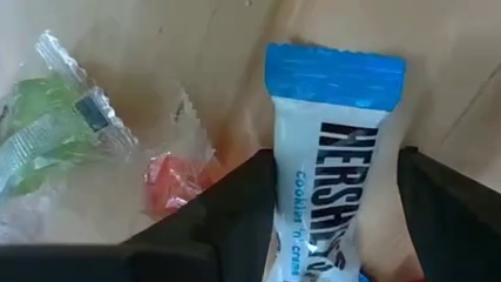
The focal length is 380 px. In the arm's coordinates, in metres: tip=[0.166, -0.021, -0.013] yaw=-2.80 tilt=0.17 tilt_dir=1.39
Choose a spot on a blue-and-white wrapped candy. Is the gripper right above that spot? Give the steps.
Blue-and-white wrapped candy: pixel (335, 165)
Spot straight below the gripper: (338, 164)
Gap right in the picture ≈ -0.001 m
Gap up in the picture ≈ 0.005 m
Picture right, in the arm's axes = (cos(yaw), sin(yaw)) = (cos(-2.80), sin(-2.80)) = (-0.942, -0.335)
Picture up, in the arm's axes = (-sin(yaw), cos(yaw)) = (0.335, -0.942)
Move = gap right * picture right + gap up * picture up = -0.001 * (-0.942, -0.335) + 0.005 * (0.335, -0.942) = (0.003, -0.004) m
Target = tip + move = (0.166, -0.021) + (0.003, -0.004) = (0.169, -0.025) m
Distance to move = sqrt(0.003^2 + (-0.004)^2) = 0.005 m
Lined up (within 0.02 m)? 0.005 < 0.02, so yes
